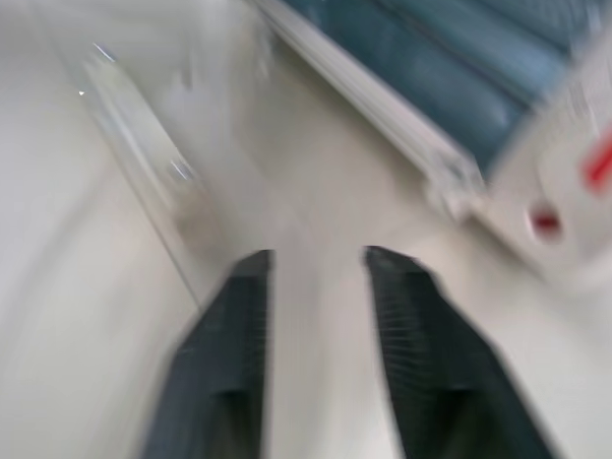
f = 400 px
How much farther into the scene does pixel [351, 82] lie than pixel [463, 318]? Approximately 16.8 cm.
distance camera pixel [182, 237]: Approximately 21.1 cm.
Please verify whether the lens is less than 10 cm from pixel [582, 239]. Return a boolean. False
